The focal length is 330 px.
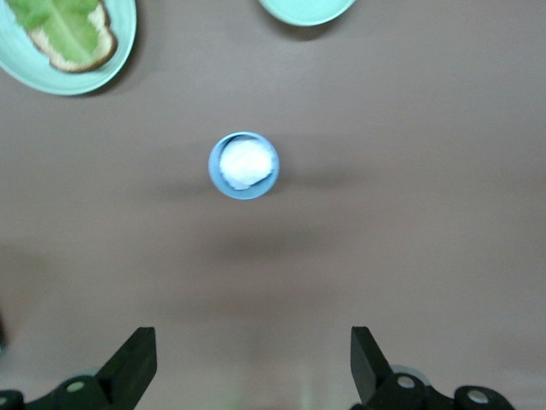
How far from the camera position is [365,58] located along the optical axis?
45.1 centimetres

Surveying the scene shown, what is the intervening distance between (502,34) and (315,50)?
256 millimetres

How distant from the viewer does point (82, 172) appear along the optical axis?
1.593ft

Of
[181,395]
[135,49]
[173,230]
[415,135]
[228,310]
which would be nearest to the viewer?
[135,49]

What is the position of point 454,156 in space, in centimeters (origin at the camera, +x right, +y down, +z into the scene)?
(26.8, -7.8, 49.3)

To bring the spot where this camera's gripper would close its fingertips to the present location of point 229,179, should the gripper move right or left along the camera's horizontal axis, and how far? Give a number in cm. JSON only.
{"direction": "left", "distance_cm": 5.3}

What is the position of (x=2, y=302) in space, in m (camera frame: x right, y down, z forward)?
(-0.453, 0.156, 0.544)

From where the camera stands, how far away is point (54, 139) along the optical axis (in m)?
0.47

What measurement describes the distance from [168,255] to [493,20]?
575 millimetres

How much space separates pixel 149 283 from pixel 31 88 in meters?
0.33

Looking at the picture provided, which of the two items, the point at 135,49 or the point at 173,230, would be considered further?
the point at 173,230

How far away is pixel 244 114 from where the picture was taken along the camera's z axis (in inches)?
18.44

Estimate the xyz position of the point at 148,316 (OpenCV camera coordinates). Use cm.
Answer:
(-21.7, 18.3, 55.9)

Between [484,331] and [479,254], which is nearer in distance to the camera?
[479,254]

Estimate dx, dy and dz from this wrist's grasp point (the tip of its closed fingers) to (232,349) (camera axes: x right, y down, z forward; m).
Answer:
(-0.066, 0.187, 0.418)

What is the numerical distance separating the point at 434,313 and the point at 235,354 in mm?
356

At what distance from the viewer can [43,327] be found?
1.836ft

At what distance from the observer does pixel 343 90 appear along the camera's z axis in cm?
46.2

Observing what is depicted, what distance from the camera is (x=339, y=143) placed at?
0.48 meters

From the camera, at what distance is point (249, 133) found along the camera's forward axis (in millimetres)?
429

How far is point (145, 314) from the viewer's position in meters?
0.56

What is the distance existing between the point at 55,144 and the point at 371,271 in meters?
0.52

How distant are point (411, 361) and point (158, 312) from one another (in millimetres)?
461

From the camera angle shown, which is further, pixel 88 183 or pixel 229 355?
pixel 229 355

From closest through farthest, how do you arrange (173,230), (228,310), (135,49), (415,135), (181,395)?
(135,49) → (415,135) → (173,230) → (228,310) → (181,395)

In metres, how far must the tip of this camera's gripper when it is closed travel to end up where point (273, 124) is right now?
0.36

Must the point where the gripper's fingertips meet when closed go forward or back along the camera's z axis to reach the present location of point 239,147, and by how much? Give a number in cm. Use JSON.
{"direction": "forward", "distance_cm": 27.6}
